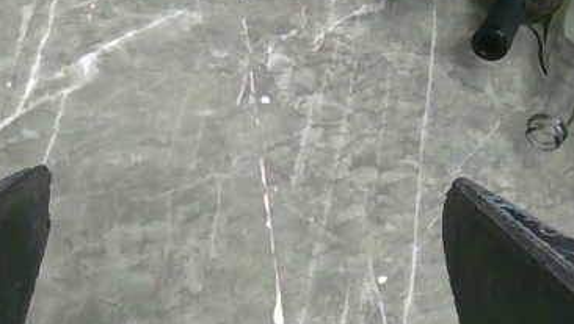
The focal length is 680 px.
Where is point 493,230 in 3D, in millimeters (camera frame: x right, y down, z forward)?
(36, 12, 119)

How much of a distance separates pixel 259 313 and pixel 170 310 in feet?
0.185

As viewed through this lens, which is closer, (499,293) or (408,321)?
(499,293)

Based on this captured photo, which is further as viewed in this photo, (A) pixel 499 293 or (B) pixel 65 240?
(B) pixel 65 240

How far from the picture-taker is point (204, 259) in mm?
391

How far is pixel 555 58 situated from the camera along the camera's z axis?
62.2 cm

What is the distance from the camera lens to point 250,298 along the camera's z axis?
0.399m

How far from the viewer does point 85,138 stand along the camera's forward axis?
371mm

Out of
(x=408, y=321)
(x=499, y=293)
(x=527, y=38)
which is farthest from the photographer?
(x=527, y=38)

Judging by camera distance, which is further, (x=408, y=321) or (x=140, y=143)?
(x=408, y=321)

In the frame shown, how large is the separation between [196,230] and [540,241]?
0.301 meters

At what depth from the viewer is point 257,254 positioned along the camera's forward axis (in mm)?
412

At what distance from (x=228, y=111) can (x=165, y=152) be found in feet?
0.182

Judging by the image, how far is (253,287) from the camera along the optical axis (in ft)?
1.321

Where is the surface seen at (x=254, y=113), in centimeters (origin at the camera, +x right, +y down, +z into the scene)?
(-2.1, -3.2, 44.4)

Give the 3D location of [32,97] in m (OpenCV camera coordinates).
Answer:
(-0.138, -0.035, 0.360)

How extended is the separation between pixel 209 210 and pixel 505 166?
0.294 metres

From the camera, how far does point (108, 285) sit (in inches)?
13.92

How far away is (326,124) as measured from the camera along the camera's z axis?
0.478 meters

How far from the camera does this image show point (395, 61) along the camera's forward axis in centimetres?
54.4

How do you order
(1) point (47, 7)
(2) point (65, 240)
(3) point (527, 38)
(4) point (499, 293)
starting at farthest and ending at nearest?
(3) point (527, 38) → (1) point (47, 7) → (2) point (65, 240) → (4) point (499, 293)

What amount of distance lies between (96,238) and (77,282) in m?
0.025

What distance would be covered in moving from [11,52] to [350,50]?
0.253 metres
